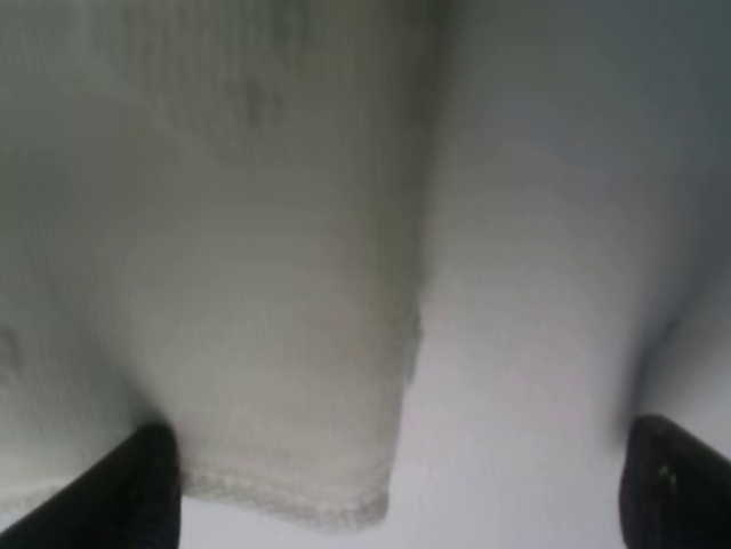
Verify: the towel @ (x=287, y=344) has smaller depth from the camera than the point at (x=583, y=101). Nope
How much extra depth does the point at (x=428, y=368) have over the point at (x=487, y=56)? 2.5 cm
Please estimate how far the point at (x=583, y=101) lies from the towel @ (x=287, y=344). 5.8 cm
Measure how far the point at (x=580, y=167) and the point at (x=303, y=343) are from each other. 5.1 cm
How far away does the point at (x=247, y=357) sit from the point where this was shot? 11.5 cm
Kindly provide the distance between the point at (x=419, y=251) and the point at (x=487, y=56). 3.0 cm
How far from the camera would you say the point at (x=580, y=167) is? 9.8 cm
